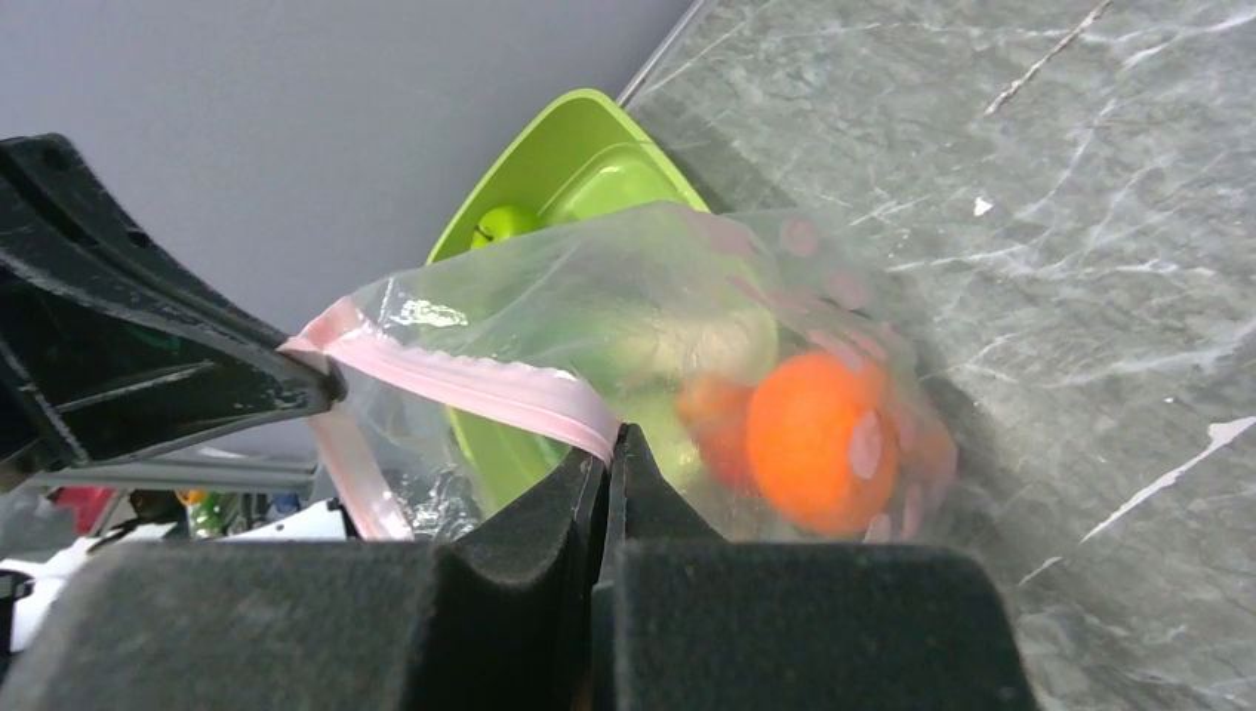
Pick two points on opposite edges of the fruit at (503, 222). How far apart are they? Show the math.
Actual span ≈ 6.1 cm
Endpoints: (473, 232), (533, 213)
Span in the image = √((533 − 473)² + (232 − 213)²) = 63 px
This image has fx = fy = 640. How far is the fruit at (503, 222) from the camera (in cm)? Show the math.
Depth = focal length × actual span ÷ span in the image = 640 × 6.1 ÷ 63 = 62.0 cm
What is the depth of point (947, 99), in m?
0.439
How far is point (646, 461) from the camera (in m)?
0.114
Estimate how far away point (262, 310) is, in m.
0.664
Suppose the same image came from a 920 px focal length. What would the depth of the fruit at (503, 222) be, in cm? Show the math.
Depth = focal length × actual span ÷ span in the image = 920 × 6.1 ÷ 63 = 89.1 cm
